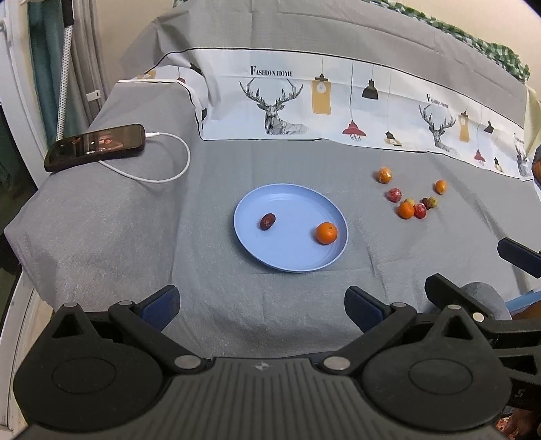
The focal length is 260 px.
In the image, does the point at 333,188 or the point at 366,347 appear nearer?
the point at 366,347

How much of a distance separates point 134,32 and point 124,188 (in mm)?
849

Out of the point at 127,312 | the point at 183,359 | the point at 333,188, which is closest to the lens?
the point at 183,359

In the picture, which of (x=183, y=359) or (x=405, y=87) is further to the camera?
(x=405, y=87)

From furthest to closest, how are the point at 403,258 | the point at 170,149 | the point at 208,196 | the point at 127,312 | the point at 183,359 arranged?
the point at 208,196 > the point at 403,258 > the point at 170,149 > the point at 127,312 > the point at 183,359

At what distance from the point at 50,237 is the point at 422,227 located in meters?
0.640

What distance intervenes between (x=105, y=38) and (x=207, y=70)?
57.4 cm

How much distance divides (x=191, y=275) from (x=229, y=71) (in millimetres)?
579

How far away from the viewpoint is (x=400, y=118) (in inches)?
29.04

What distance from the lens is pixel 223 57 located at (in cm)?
61.2

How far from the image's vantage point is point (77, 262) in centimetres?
20.1

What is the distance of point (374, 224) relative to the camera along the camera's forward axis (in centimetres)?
47.8

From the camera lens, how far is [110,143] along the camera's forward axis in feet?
0.990

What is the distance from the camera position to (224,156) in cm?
59.0

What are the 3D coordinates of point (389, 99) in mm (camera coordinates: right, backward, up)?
(396, -708, 402)

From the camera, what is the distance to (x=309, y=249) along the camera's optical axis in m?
0.421

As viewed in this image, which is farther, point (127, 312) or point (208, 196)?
point (208, 196)

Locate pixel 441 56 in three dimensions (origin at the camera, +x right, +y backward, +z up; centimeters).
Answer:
(61.9, -61.0, 59.1)

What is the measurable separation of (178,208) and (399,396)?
42.6 cm

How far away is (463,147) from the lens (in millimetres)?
761

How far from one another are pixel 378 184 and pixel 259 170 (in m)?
0.287

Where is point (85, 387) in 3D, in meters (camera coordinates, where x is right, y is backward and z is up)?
(-0.044, -0.038, -0.040)

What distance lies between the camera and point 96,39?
24.54 inches
